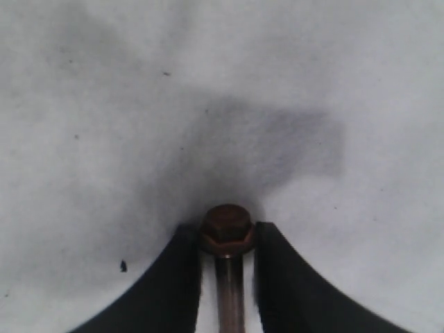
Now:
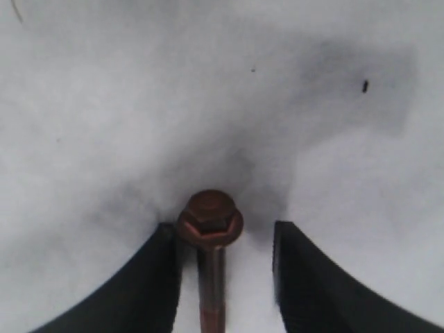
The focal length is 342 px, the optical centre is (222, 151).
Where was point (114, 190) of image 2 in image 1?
out of view
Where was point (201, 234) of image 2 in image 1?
moved
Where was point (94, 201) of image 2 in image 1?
out of view
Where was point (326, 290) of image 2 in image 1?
on the gripper
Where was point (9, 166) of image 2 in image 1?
out of view
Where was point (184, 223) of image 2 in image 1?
moved
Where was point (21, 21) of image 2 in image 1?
out of view
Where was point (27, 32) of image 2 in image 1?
out of view
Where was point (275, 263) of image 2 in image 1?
on the gripper
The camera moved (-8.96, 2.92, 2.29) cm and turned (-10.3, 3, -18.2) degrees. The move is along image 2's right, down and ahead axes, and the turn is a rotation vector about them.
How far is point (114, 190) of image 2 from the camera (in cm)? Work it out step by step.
Same point in image 1: out of view, so can't triangulate
Depth ≈ 10.0 cm
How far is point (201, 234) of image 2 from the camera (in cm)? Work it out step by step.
Same point in image 1: it moved, so can't triangulate
Depth ≈ 9.8 cm
